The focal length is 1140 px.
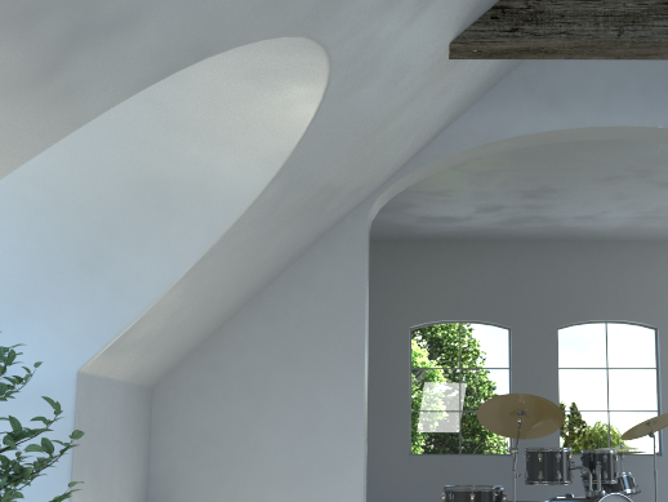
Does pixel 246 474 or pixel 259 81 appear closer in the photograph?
pixel 259 81

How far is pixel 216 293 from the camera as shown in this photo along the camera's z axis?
5.03 metres

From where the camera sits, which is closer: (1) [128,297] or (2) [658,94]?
(1) [128,297]

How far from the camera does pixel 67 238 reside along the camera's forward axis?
443 centimetres

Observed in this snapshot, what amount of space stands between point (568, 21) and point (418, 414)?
6693mm

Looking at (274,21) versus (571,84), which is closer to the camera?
(274,21)

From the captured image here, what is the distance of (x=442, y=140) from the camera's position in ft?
18.7

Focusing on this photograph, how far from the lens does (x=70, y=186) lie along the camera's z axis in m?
4.33

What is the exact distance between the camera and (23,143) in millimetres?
2638

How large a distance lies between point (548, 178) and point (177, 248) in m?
4.43

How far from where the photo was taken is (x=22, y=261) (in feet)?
14.7

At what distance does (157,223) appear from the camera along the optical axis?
438cm

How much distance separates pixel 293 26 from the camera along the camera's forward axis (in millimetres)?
3199

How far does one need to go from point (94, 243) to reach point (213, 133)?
69 centimetres

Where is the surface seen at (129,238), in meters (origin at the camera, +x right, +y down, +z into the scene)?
(-0.77, -0.05, 4.41)

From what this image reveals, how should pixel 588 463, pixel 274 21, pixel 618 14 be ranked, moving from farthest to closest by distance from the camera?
pixel 588 463
pixel 618 14
pixel 274 21

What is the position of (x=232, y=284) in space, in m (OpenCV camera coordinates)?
(-0.44, 0.15, 5.12)

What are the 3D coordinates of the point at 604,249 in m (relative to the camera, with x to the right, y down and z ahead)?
(2.57, -0.01, 10.70)

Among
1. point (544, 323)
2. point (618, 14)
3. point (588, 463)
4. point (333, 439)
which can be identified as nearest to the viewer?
point (618, 14)

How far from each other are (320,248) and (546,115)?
132 centimetres

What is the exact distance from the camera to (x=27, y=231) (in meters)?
4.44

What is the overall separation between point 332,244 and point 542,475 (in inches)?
131

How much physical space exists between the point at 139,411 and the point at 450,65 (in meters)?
2.13
